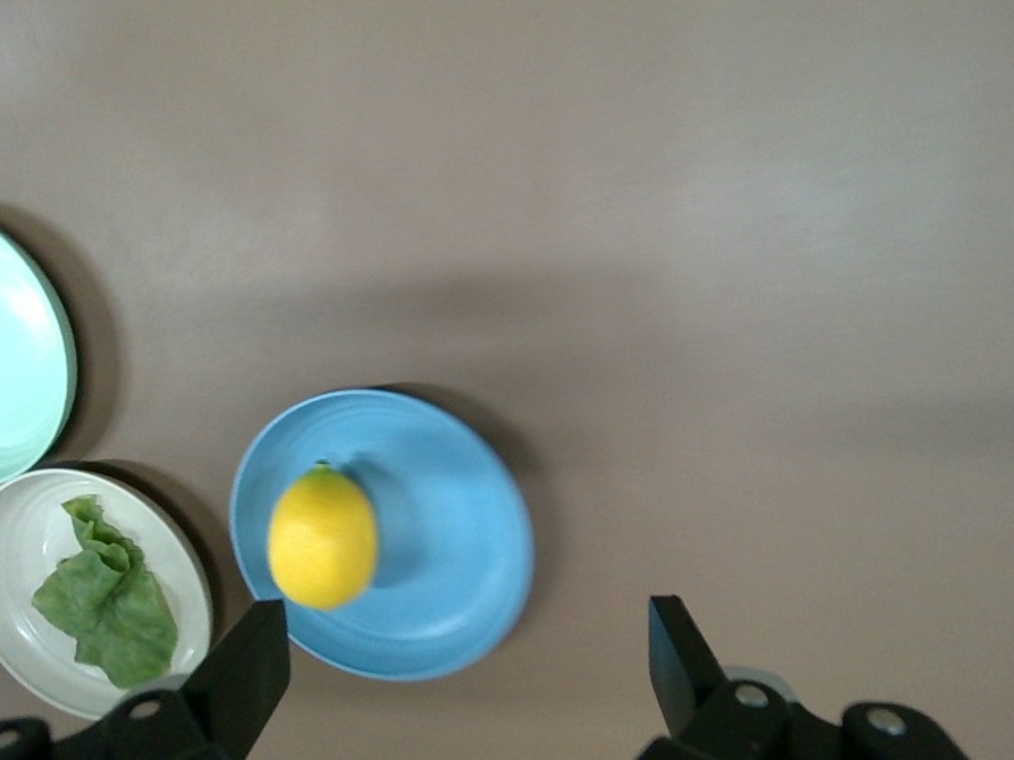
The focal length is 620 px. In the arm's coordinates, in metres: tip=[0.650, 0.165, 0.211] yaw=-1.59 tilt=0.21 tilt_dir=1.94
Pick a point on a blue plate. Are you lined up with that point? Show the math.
Blue plate: at (446, 597)
Where the gripper would land: (558, 413)
Error right in the picture ≈ -0.073 m
Error up in the picture ≈ -0.125 m
Picture right, in the arm's axes = (cos(yaw), sin(yaw)) = (cos(-1.59), sin(-1.59)) = (-0.019, -1.000)
Picture up, in the arm's axes = (-sin(yaw), cos(yaw)) = (1.000, -0.019)
Move = error right × picture right + error up × picture up = -0.073 × (-0.019, -1.000) + (-0.125) × (1.000, -0.019) = (-0.124, 0.075) m
New position = tip + move = (0.650, 0.165) + (-0.124, 0.075) = (0.526, 0.240) m
Distance to move = √((-0.124)² + 0.075²) = 0.145 m
Lined up (within 0.02 m)? 0.145 ≥ 0.02, so no
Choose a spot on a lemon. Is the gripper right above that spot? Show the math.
Lemon: at (322, 531)
Where the gripper would land: (558, 413)
Error right in the picture ≈ -0.126 m
Error up in the picture ≈ -0.056 m
Picture right, in the arm's axes = (cos(yaw), sin(yaw)) = (cos(-1.59), sin(-1.59)) = (-0.019, -1.000)
Picture up, in the arm's axes = (-sin(yaw), cos(yaw)) = (1.000, -0.019)
Move = error right × picture right + error up × picture up = -0.126 × (-0.019, -1.000) + (-0.056) × (1.000, -0.019) = (-0.054, 0.127) m
New position = tip + move = (0.650, 0.165) + (-0.054, 0.127) = (0.596, 0.292) m
Distance to move = √((-0.054)² + 0.127²) = 0.138 m
Lined up (within 0.02 m)? 0.138 ≥ 0.02, so no
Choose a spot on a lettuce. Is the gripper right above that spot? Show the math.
Lettuce: at (100, 594)
Where the gripper would land: (558, 413)
Error right in the picture ≈ -0.323 m
Error up in the picture ≈ -0.137 m
Picture right, in the arm's axes = (cos(yaw), sin(yaw)) = (cos(-1.59), sin(-1.59)) = (-0.019, -1.000)
Picture up, in the arm's axes = (-sin(yaw), cos(yaw)) = (1.000, -0.019)
Move = error right × picture right + error up × picture up = -0.323 × (-0.019, -1.000) + (-0.137) × (1.000, -0.019) = (-0.131, 0.326) m
New position = tip + move = (0.650, 0.165) + (-0.131, 0.326) = (0.519, 0.491) m
Distance to move = √((-0.131)² + 0.326²) = 0.351 m
Lined up (within 0.02 m)? 0.351 ≥ 0.02, so no
